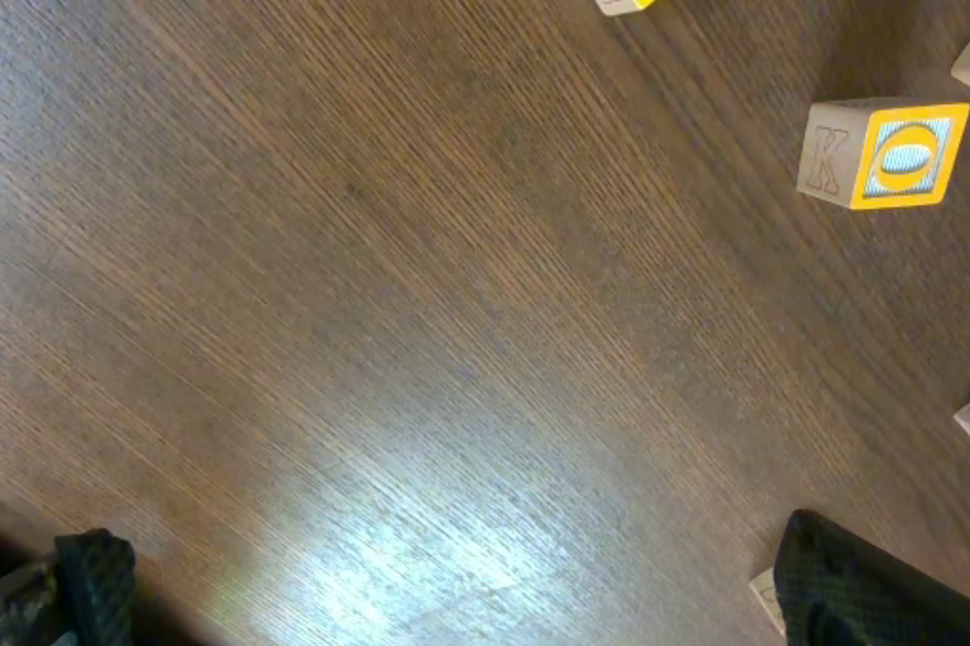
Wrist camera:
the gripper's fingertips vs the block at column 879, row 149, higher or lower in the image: Lower.
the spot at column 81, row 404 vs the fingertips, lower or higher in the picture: Higher.
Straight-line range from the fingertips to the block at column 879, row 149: 7 in.
